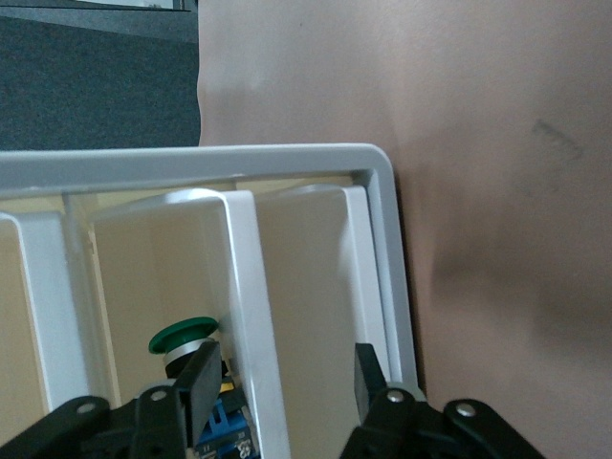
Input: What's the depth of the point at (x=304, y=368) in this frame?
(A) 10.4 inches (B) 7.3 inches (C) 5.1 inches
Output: (B) 7.3 inches
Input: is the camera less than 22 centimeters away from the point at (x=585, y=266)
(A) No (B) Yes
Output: (B) Yes
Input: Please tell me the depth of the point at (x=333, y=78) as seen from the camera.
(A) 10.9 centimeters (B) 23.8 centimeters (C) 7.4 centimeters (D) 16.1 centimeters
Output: (B) 23.8 centimeters
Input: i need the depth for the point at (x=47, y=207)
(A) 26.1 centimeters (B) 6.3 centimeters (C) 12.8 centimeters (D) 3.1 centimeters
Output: (C) 12.8 centimeters
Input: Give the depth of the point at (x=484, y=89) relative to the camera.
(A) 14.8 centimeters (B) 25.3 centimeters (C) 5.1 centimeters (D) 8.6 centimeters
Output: (A) 14.8 centimeters
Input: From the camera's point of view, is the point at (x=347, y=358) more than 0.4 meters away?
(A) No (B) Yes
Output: (A) No
